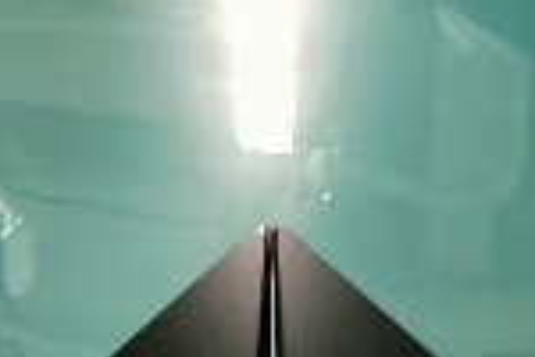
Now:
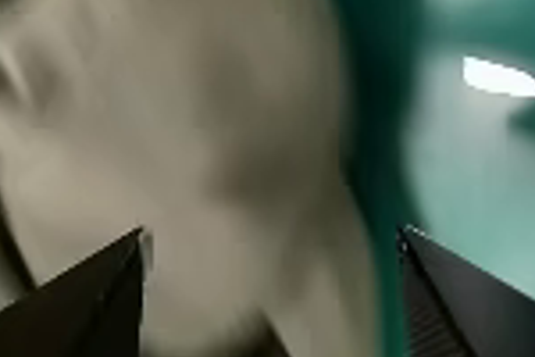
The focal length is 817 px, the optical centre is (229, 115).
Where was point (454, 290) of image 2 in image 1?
on the gripper
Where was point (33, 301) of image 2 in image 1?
on the gripper
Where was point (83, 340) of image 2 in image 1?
on the gripper
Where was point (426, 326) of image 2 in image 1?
on the gripper
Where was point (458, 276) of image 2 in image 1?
on the gripper
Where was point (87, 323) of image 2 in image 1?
on the gripper
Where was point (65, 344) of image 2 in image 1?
on the gripper
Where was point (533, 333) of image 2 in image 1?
on the gripper
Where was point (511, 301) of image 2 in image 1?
on the gripper
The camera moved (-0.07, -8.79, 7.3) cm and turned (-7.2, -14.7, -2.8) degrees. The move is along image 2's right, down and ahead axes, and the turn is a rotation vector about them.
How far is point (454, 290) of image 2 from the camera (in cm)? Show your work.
Match in image 1: it moves with the camera, so can't triangulate
Depth by eye ≈ 13.3 cm
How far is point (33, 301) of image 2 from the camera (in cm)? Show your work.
Match in image 1: it moves with the camera, so can't triangulate
Depth by eye ≈ 12.9 cm
